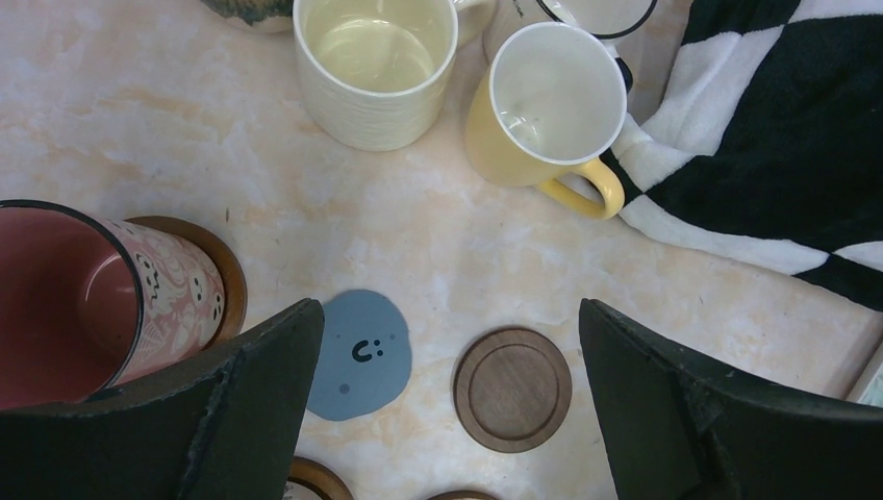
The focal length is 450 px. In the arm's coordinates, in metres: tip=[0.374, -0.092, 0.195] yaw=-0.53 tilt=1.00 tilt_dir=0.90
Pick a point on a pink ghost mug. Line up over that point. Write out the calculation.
Pink ghost mug: pixel (111, 286)
Spot straight below the gripper: (396, 305)
Gap right in the image: about -0.176 m
Gap up in the image: about 0.011 m
Image right, in the arm's axes = (cos(yaw), sin(yaw)) = (cos(-0.53), sin(-0.53)) = (0.863, -0.506)
Image up, in the arm's axes = (-sin(yaw), cos(yaw)) = (0.506, 0.863)
Move = gap right * image right + gap up * image up = -0.176 * (0.863, -0.506) + 0.011 * (0.506, 0.863) = (-0.146, 0.099) m
New position = tip + move = (0.374, -0.092) + (-0.146, 0.099) = (0.228, 0.007) m
Distance to move = sqrt((-0.146)^2 + 0.099^2) = 0.176 m
Already lined up (within 0.02 m)? 0.176 >= 0.02, so no
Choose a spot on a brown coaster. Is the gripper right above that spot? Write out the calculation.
Brown coaster: pixel (513, 388)
Spot straight below the gripper: (396, 305)
Gap right in the image: about 0.086 m
Gap up in the image: about -0.060 m
Image right, in the arm's axes = (cos(yaw), sin(yaw)) = (cos(-0.53), sin(-0.53)) = (0.863, -0.506)
Image up, in the arm's axes = (-sin(yaw), cos(yaw)) = (0.506, 0.863)
Move = gap right * image right + gap up * image up = 0.086 * (0.863, -0.506) + (-0.060) * (0.506, 0.863) = (0.044, -0.095) m
New position = tip + move = (0.374, -0.092) + (0.044, -0.095) = (0.418, -0.187) m
Distance to move = sqrt(0.044^2 + (-0.095)^2) = 0.105 m
Lined up (within 0.02 m)? 0.105 >= 0.02, so no
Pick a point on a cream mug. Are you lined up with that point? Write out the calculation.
Cream mug: pixel (378, 46)
Spot straight below the gripper: (396, 305)
Gap right in the image: about -0.017 m
Gap up in the image: about 0.188 m
Image right, in the arm's axes = (cos(yaw), sin(yaw)) = (cos(-0.53), sin(-0.53)) = (0.863, -0.506)
Image up, in the arm's axes = (-sin(yaw), cos(yaw)) = (0.506, 0.863)
Move = gap right * image right + gap up * image up = -0.017 * (0.863, -0.506) + 0.188 * (0.506, 0.863) = (0.080, 0.171) m
New position = tip + move = (0.374, -0.092) + (0.080, 0.171) = (0.454, 0.079) m
Distance to move = sqrt(0.080^2 + 0.171^2) = 0.189 m
Lined up (within 0.02 m)? 0.189 >= 0.02, so no
